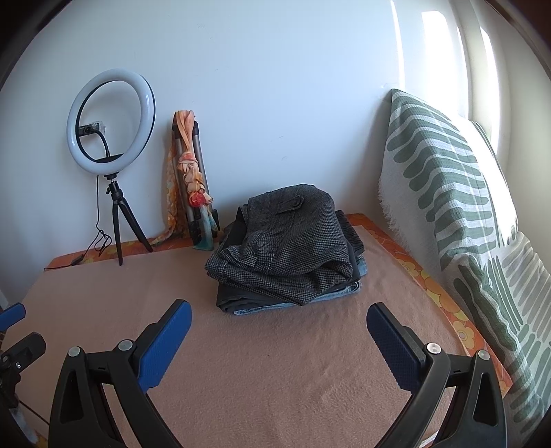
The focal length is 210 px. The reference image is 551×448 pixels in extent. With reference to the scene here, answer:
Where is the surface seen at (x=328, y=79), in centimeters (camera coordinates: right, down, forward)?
(13.4, -41.3, 42.8)

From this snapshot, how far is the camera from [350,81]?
43.5 centimetres

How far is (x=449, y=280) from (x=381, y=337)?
16.84 inches

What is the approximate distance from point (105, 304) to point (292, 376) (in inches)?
15.39

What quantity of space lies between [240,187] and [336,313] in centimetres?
38.3

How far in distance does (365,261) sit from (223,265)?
301 mm

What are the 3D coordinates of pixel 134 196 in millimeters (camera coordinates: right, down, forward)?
(-395, -115, 480)

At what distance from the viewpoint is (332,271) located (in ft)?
1.010

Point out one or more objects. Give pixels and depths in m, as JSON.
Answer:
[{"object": "pants", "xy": [286, 248], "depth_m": 0.313}, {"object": "bed", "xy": [276, 372], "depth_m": 0.240}, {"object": "striped pillow", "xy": [448, 193], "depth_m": 0.369}]

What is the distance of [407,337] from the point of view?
72mm

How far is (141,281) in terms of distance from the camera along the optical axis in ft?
1.265

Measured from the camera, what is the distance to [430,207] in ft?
1.425

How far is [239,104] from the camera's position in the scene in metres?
0.428

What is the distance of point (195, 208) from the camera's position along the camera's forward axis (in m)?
0.455

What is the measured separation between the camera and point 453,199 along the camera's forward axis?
1.187ft

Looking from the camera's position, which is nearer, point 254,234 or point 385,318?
point 385,318

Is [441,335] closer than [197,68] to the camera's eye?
Yes

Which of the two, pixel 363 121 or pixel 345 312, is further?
pixel 363 121
